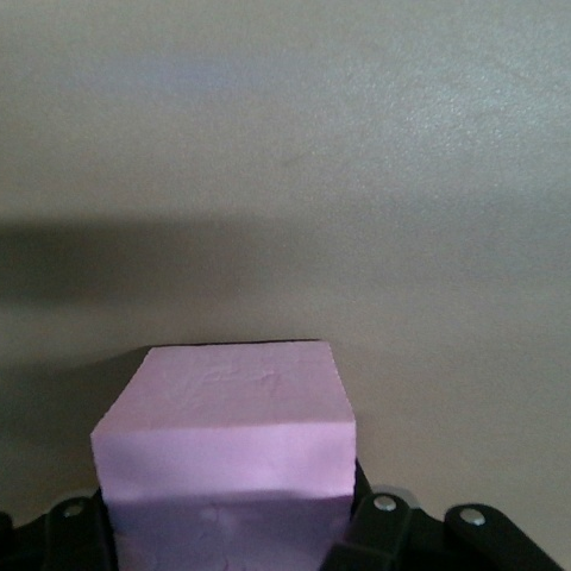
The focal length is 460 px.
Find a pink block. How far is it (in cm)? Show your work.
Location: (224, 449)
Opposite edges: (94, 456), (355, 456)
Apparent size = 355 - 94 = 261 px
Physical size: about 6.2 cm
Distance = focal length * physical size / apparent size = 460 * 6.2 / 261 = 10.9 cm
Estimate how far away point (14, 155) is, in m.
0.156
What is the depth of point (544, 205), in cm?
16.1
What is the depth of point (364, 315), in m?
0.169
